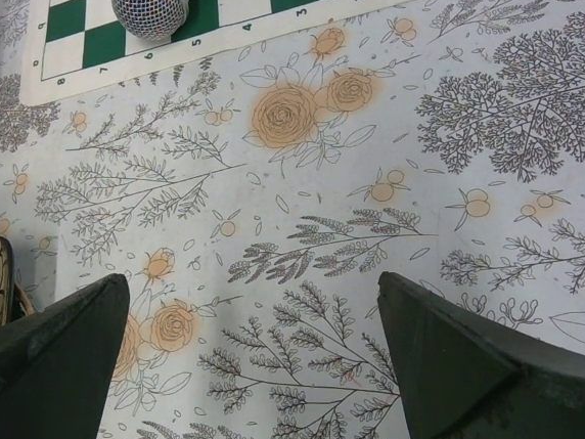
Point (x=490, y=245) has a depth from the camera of 22.5 cm.
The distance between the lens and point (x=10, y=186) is 30.6 cm.
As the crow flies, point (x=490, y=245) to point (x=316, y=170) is 9.8 cm.
